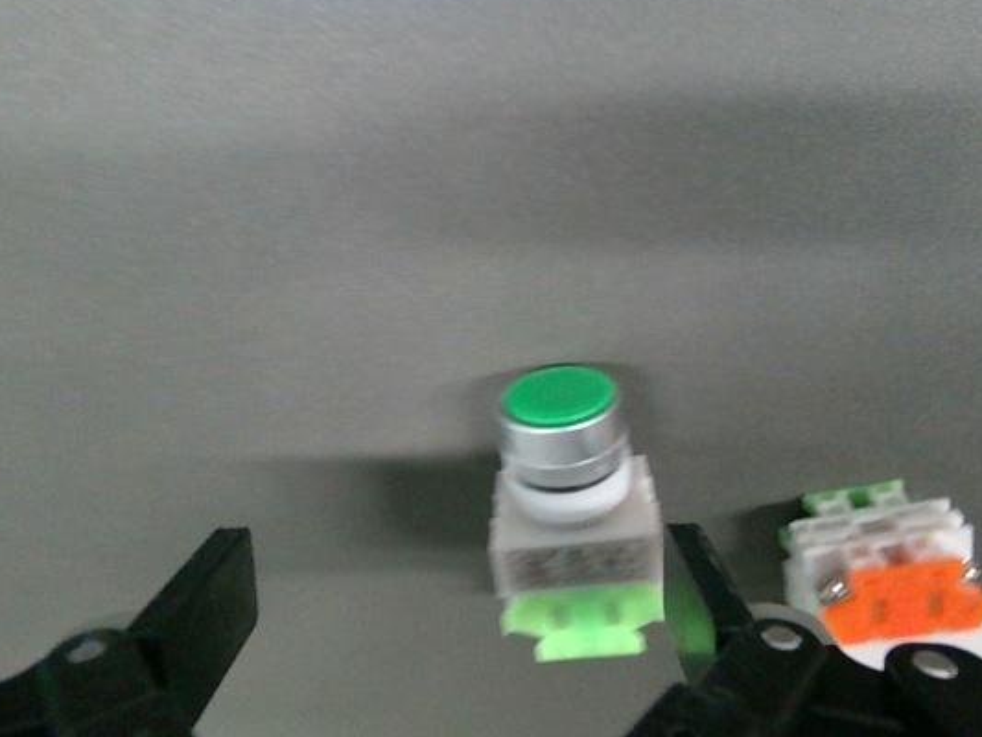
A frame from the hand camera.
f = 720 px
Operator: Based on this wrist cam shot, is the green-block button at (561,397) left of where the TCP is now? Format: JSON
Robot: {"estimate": false}
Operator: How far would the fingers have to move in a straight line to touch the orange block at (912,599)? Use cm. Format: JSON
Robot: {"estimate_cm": 9.8}
